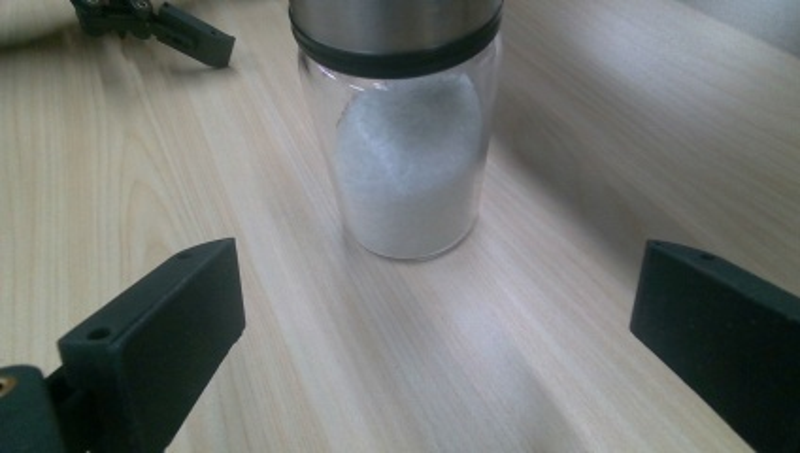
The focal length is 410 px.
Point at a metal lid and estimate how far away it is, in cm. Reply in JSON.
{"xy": [374, 38], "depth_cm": 9.4}
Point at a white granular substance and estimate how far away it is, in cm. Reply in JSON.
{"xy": [410, 155], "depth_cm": 12.1}
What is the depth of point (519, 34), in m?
0.263
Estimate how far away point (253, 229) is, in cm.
17.3
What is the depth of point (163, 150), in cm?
20.4
